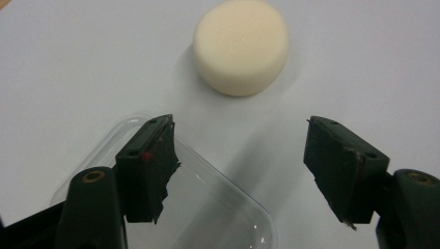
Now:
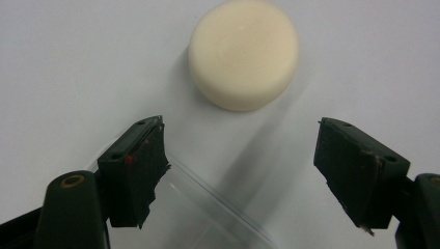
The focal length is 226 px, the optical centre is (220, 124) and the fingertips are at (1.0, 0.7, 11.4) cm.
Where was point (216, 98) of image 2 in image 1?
[217, 80]
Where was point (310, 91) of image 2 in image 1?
[301, 81]
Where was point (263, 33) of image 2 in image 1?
[256, 25]
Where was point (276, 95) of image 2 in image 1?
[269, 79]
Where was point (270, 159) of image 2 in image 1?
[269, 150]
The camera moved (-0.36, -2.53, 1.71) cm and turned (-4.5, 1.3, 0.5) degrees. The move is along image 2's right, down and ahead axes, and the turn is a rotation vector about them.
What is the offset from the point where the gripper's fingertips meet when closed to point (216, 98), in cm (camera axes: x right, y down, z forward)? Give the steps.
Same point in image 1: (217, 80)
Lens distortion: small
Corrected for the turn = (217, 80) rotated by (4.5, -1.3, -0.5) degrees = (211, 61)
Disparity in y = 61 - 98 = -37 px
Pixels from centre = 61 - 124 = -63 px
Depth = (focal length × move down - pixels from centre × move ahead) / disparity = (226 × (-2.53) - (-63) × 1.71) / (-37) = (-571.78 - (-107.73)) / (-37) = -464.05 / (-37) = 12.5 cm
Right of the camera = (x - centre x) × depth / focal length = (216 - 220) × 12.5 / 226 = -0.2 cm
Down from the camera = (y - centre y) × depth / focal length = (98 - 124) × 12.5 / 226 = -1.4 cm
From the fingertips = (right, down, depth) - fingertips = (-0.2, -1.4, 12.5) - (1.0, 0.7, 11.4) = (-1.2, -2.1, 1.1) cm
If I closed now, would that point be between the fingertips? no
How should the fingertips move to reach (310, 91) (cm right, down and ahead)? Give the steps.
Same point in image 1: (301, 81)
Lens distortion: small
Corrected for the turn = (301, 81) rotated by (4.5, -1.3, -0.5) degrees = (296, 62)
Disparity in y = 62 - 91 = -29 px
Pixels from centre = 62 - 124 = -62 px
Depth = (focal length × move down - pixels from centre × move ahead) / disparity = (226 × (-2.53) - (-62) × 1.71) / (-29) = (-571.78 - (-106.02)) / (-29) = -465.76 / (-29) = 16.1 cm
Right of the camera = (x - centre x) × depth / focal length = (310 - 220) × 16.1 / 226 = 6.4 cm
Down from the camera = (y - centre y) × depth / focal length = (91 - 124) × 16.1 / 226 = -2.4 cm
From the fingertips = (right, down, depth) - fingertips = (6.4, -2.4, 16.1) - (1.0, 0.7, 11.4) = (5.4, -3.1, 4.7) cm
If I closed now, would that point be between the fingertips? no
